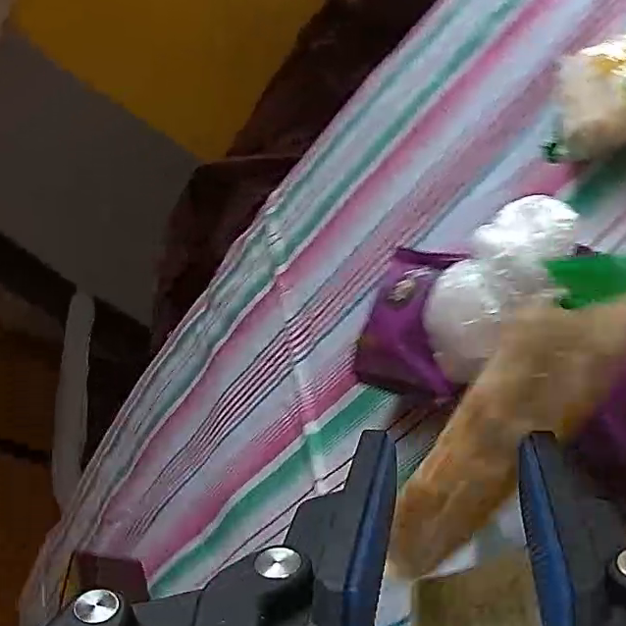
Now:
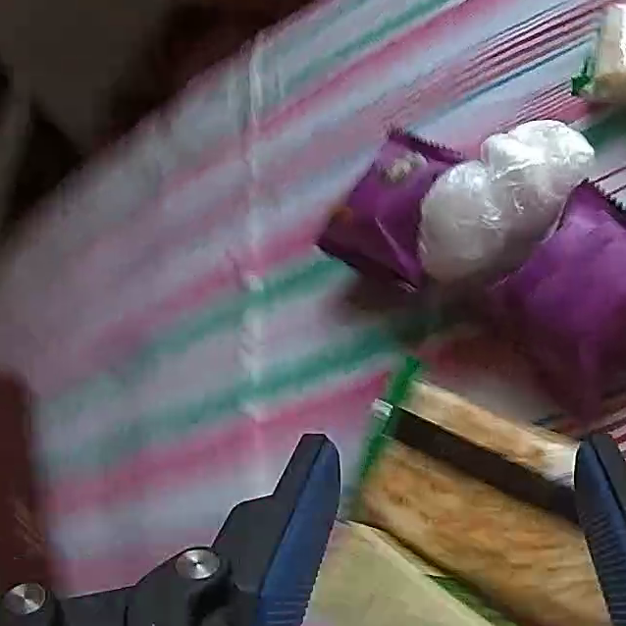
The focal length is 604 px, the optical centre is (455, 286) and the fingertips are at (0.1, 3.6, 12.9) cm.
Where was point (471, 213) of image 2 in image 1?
[471, 312]
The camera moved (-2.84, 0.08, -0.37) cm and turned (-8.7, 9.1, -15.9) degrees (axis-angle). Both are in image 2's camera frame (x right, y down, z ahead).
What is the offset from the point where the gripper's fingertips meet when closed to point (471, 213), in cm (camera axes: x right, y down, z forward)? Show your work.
Match in image 1: (471, 312)
Lens distortion: small
Corrected for the turn = (471, 312) rotated by (8.7, -9.1, 15.9) degrees = (380, 211)
Parallax in x = 380 − 471 = -91 px
Pixels from centre = 380 − 455 = -75 px
Depth = (focal length × move right − pixels from centre × move ahead) / parallax = (604 × (-2.84) − (-75) × (-0.37)) / (-91) = (-1715.36 − 27.75) / (-91) = -1743.11 / (-91) = 19.2 cm
Right of the camera = (x − centre x) × depth / focal length = (471 − 455) × 19.2 / 604 = 0.5 cm
Down from the camera = (y − centre y) × depth / focal length = (213 − 286) × 19.2 / 604 = -2.3 cm
Offset = (right, down, depth) − fingertips = (0.5, -2.3, 19.2) − (0.1, 3.6, 12.9) = (0.4, -5.9, 6.3) cm
Would the fingertips close on that exact spot? no
